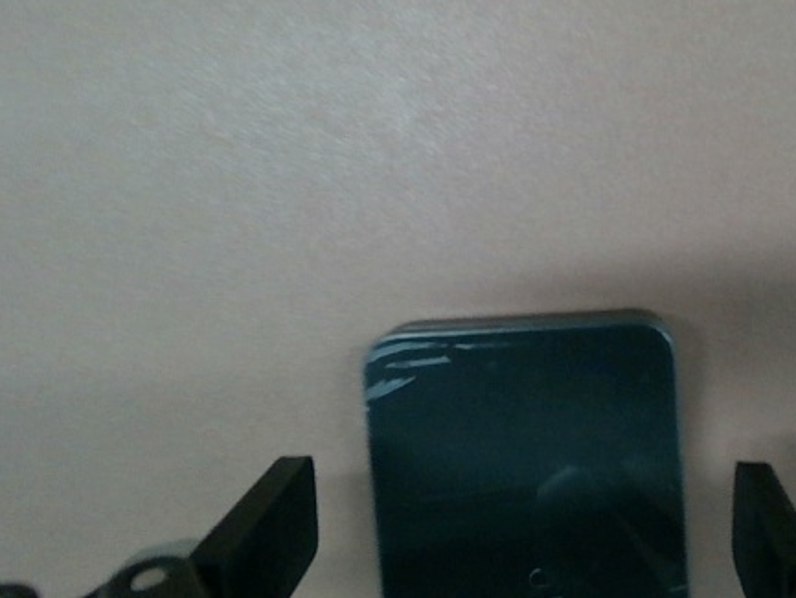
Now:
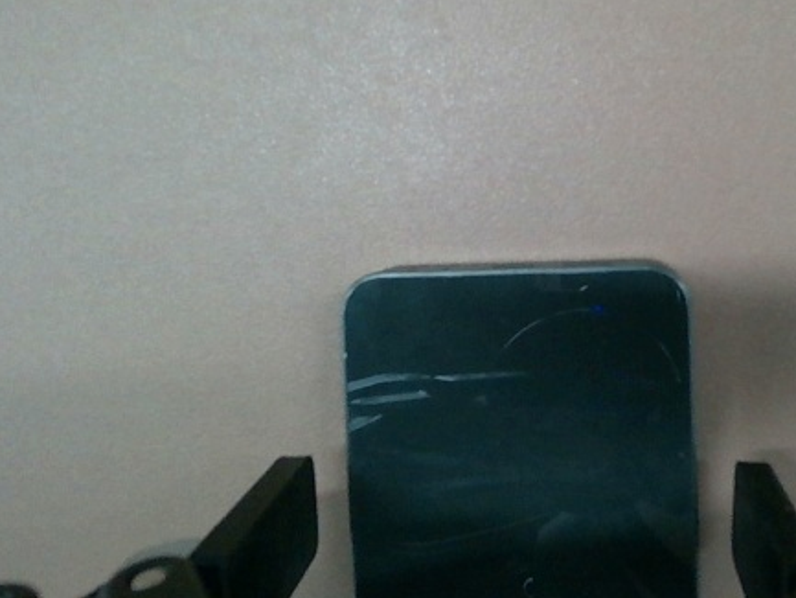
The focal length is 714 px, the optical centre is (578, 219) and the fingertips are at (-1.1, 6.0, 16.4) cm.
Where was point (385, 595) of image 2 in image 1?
[405, 592]
